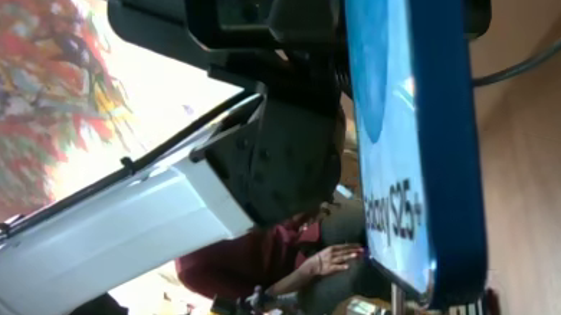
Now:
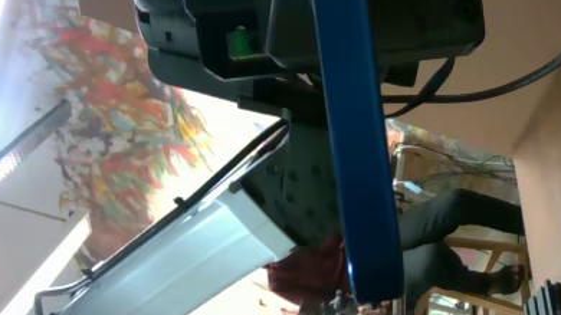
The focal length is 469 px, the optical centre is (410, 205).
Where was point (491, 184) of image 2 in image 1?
hidden
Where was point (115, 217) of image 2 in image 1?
[2, 187]
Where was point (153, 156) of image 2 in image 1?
[59, 124]
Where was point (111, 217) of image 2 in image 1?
out of view
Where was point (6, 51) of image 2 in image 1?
out of view
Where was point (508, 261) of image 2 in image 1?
hidden
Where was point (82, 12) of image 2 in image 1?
out of view
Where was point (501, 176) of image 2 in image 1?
hidden
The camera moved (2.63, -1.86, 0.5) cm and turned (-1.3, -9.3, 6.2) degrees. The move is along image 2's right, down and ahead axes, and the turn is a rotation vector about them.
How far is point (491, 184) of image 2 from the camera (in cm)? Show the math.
In image 1: hidden, so can't triangulate
Depth ~ 242.4 cm
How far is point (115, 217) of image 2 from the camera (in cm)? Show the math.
In image 1: (2, 187)
Lens distortion: small
Corrected for the turn = (2, 187) rotated by (1.3, 9.3, -6.2) degrees = (120, 214)
Parallax in x = 120 - 115 = 5 px, too small to triangulate
Depth ~ 323.6 cm
